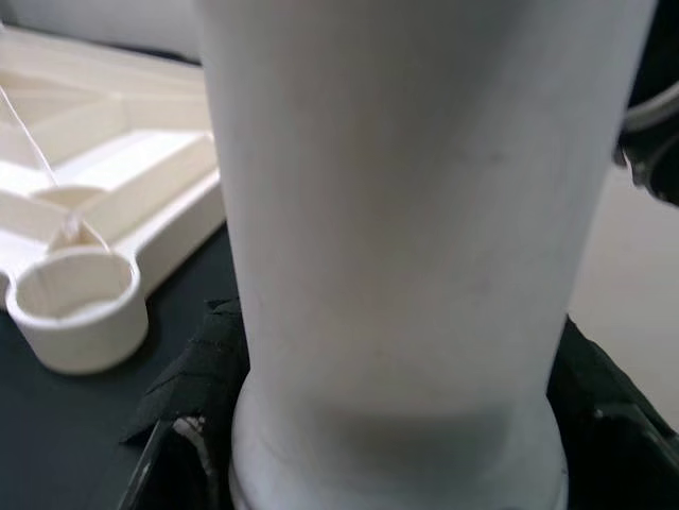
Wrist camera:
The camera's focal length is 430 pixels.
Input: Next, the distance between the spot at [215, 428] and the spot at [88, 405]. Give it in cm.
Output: About 17 cm, straight-line.
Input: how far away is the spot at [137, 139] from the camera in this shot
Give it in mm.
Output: Approximately 397 mm.
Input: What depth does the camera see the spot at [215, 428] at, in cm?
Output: 6 cm from the camera.
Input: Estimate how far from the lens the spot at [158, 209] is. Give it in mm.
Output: It's 283 mm away.
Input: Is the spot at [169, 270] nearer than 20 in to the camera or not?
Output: yep
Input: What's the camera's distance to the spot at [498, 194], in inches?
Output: 2 in or so.
